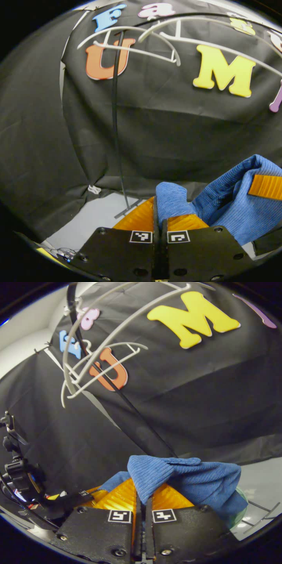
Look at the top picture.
The estimated depth of the pale floor at x=95, y=219 from the camera is 75.4 cm.
The camera is separated from the spot at pixel x=164, y=234 by 6.1 cm.
The distance from the camera to the rail stand at x=115, y=128 is 51.7 cm.
Measured from the camera, the spot at pixel x=247, y=137 is 52.0 cm away.
From the lens, the spot at pixel x=102, y=84 is about 58.3 cm away.
The distance of the spot at pixel x=67, y=186 from the pale floor at x=95, y=219 is about 36.3 cm.
Along the camera's viewing axis, the spot at pixel x=130, y=205 is 86.7 cm out.
